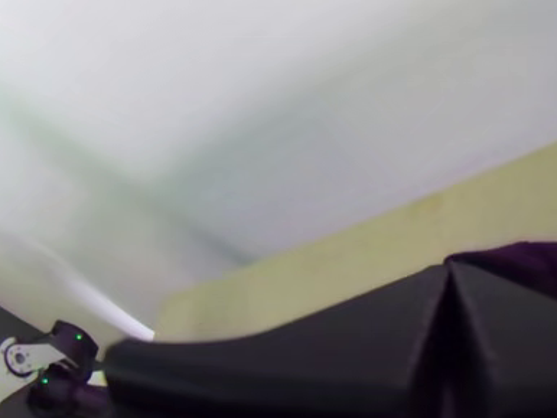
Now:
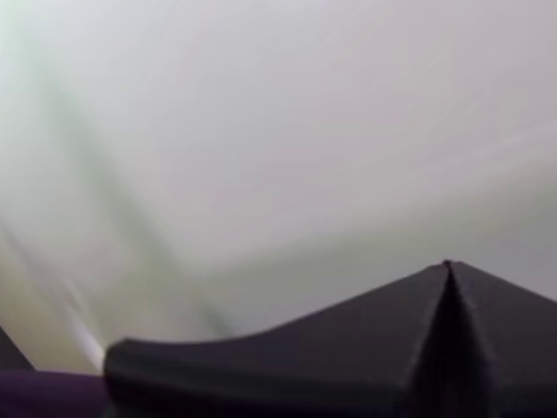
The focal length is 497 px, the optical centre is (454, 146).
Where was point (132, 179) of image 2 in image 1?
[37, 97]
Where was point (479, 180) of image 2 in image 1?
out of view
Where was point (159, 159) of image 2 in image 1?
[51, 56]
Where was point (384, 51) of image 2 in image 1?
out of view
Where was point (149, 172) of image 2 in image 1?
[49, 78]
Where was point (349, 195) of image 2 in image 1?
[296, 2]
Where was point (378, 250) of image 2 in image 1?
[363, 73]
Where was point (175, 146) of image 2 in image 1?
[60, 30]
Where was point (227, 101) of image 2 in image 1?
out of view
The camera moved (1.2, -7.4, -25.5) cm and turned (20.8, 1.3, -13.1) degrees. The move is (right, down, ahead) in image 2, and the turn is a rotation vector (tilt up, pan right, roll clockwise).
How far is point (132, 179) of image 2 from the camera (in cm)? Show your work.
Match in image 1: (37, 97)
Lens distortion: too large to triangulate
Depth by eye ≈ 74.1 cm
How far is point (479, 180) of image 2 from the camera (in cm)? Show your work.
Match in image 1: out of view, so can't triangulate
Depth by eye ≈ 66.5 cm
